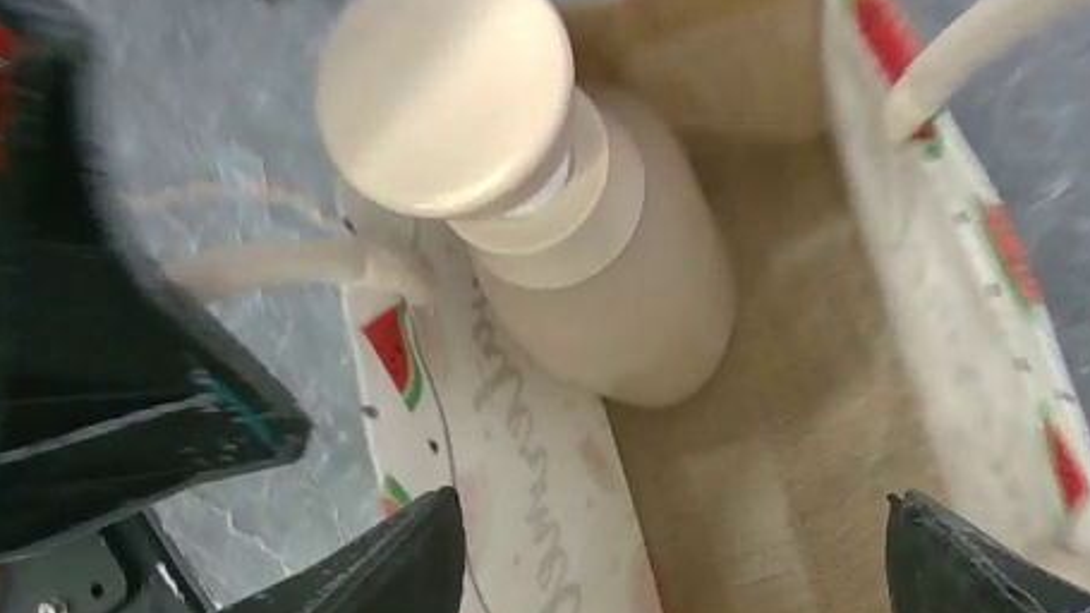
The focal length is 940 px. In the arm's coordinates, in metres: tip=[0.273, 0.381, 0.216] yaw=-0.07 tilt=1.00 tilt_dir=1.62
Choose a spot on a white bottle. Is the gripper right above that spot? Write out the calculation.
White bottle: pixel (456, 113)
Spot straight below the gripper: (770, 513)
Offset right in the picture ~ -0.038 m
Offset up in the picture ~ 0.071 m
Picture right, in the arm's axes = (cos(yaw), sin(yaw)) = (cos(-0.07), sin(-0.07)) = (0.998, -0.070)
Picture up, in the arm's axes = (-sin(yaw), cos(yaw)) = (0.070, 0.998)
Move = offset right * picture right + offset up * picture up = -0.038 * (0.998, -0.070) + 0.071 * (0.070, 0.998) = (-0.033, 0.074) m
Goal = tip + move = (0.273, 0.381) + (-0.033, 0.074) = (0.240, 0.455) m
Distance to move = sqrt((-0.033)**2 + 0.074**2) = 0.081 m
Lined up (within 0.02 m)? 0.081 >= 0.02, so no
